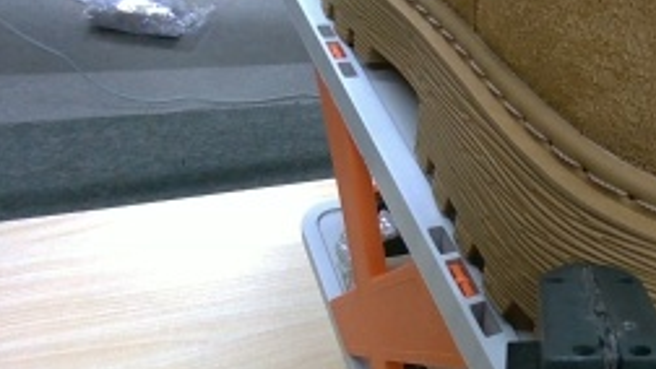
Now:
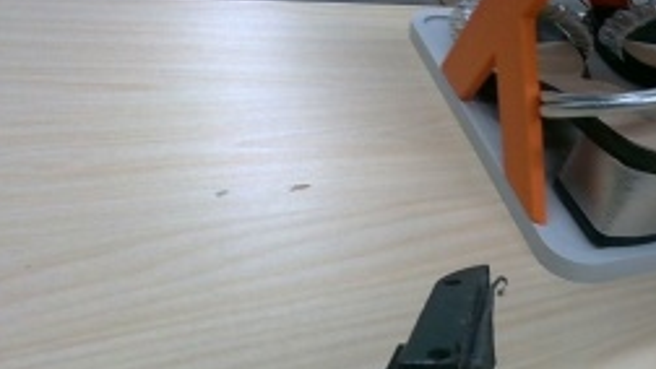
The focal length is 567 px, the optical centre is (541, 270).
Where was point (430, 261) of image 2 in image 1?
out of view
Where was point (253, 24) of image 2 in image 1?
[124, 249]
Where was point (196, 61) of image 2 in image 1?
[47, 326]
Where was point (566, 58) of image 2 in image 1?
hidden
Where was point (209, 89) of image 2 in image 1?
out of view
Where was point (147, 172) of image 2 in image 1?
out of view
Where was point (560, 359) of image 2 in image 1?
out of view
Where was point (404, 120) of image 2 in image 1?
out of view
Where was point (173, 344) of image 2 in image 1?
out of view
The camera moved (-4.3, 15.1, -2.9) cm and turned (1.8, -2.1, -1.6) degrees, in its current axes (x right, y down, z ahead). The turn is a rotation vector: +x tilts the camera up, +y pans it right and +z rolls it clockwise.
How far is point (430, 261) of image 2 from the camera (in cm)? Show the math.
Match in image 1: out of view, so can't triangulate
Estimated depth ~ 25.3 cm
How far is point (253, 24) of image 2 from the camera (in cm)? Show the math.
Match in image 1: (124, 249)
Lens distortion: small
With the camera's turn undone = (124, 249) rotated by (-1.8, 2.1, 1.6) degrees = (156, 256)
Disparity in y = 256 - 24 = 232 px
Pixels from centre = 256 - 270 = -14 px
Depth = (focal length * move down - pixels from centre * move ahead) / disparity = (567 * 15.1 - (-14) * (-2.9)) / 232 = (8561.7 - 40.6) / 232 = 8521.1 / 232 = 36.7 cm
